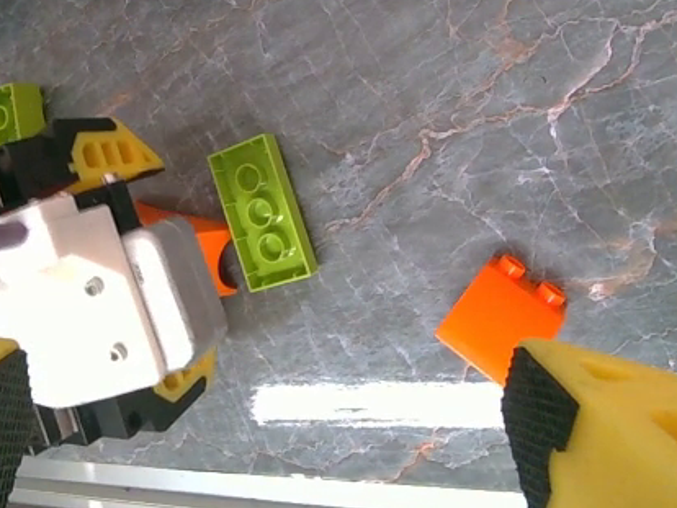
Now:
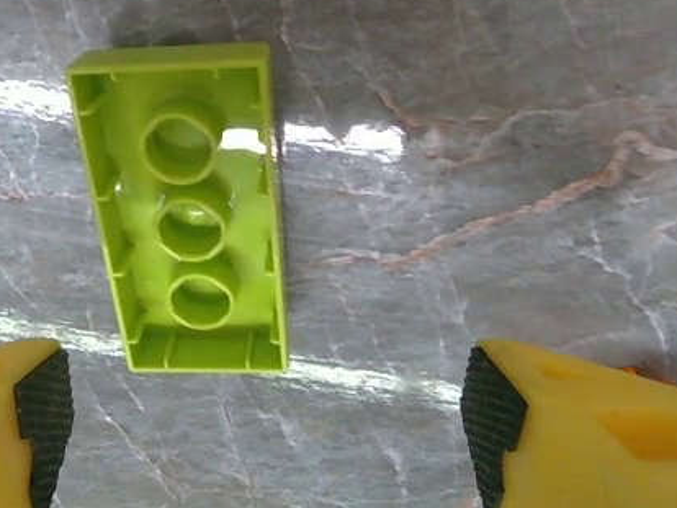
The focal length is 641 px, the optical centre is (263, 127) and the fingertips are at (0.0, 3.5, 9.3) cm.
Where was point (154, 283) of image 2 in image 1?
[251, 239]
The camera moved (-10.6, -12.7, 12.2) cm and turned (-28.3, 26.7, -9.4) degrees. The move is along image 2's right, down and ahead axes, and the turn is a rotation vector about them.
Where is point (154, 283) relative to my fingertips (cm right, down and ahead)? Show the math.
In image 1: (251, 239)
Lens distortion: small
Corrected for the turn = (251, 239) rotated by (28.3, -26.7, 9.4) degrees = (-81, -132)
Disparity in y = -132 - 283 = -415 px
Pixels from centre = -132 - 127 = -259 px
Depth = (focal length * move down - pixels from centre * move ahead) / disparity = (641 * (-12.7) - (-259) * 12.2) / (-415) = (-8140.7 - (-3159.8)) / (-415) = -4980.9 / (-415) = 12.0 cm
Right of the camera = (x - centre x) * depth / focal length = (154 - 263) * 12.0 / 641 = -2.0 cm
Down from the camera = (y - centre y) * depth / focal length = (283 - 127) * 12.0 / 641 = 2.9 cm
Offset = (right, down, depth) - fingertips = (-2.0, 2.9, 12.0) - (0.0, 3.5, 9.3) = (-2.0, -0.6, 2.7) cm
Between the fingers? no
